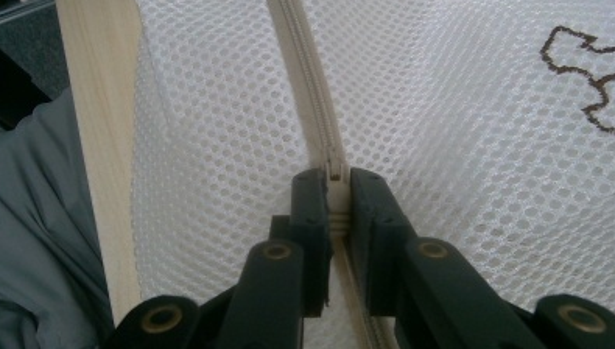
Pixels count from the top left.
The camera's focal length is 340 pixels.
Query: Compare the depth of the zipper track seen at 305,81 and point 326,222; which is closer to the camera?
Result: point 326,222
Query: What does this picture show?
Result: A black two-fingered gripper is at the zipper slider on a white mesh fabric bag or cloth lying on a light wooden surface.
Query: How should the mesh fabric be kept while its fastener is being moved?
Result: Held flat and taut
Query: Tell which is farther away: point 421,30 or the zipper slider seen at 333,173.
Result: point 421,30
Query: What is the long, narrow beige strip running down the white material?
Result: A zipper
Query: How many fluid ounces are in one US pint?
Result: 16 fluid ounces
